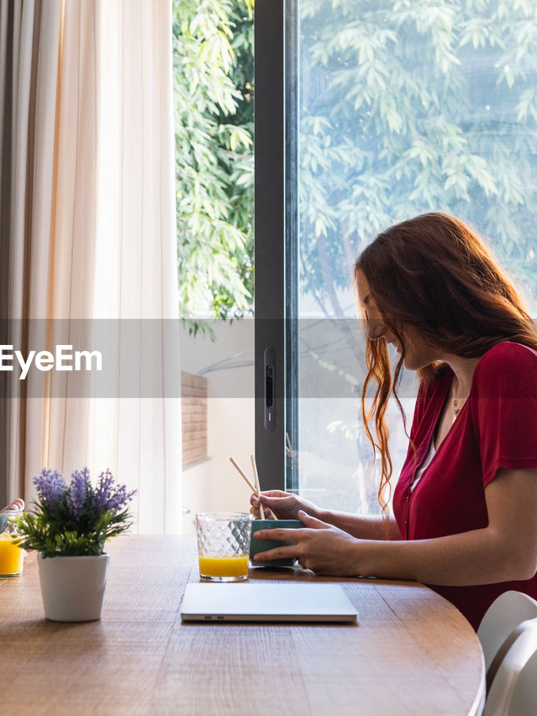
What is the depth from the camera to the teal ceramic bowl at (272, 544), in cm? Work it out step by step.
Edge pixels: (251, 526), (304, 526)
True size across the line of sight ≈ 8.4 cm
Size in pixels = 304 - 251 = 53 px
Focal length ≈ 910 px
Distance from the camera = focal length × true size / size in pixels = 910 × 8.4 / 53 = 144.2 cm
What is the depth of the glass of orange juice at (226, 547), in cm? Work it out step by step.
Edge pixels: (223, 512), (223, 581)
True size across the line of sight ≈ 9.9 cm
Size in pixels = 581 - 512 = 69 px
Distance from the camera = focal length × true size / size in pixels = 910 × 9.9 / 69 = 130.6 cm
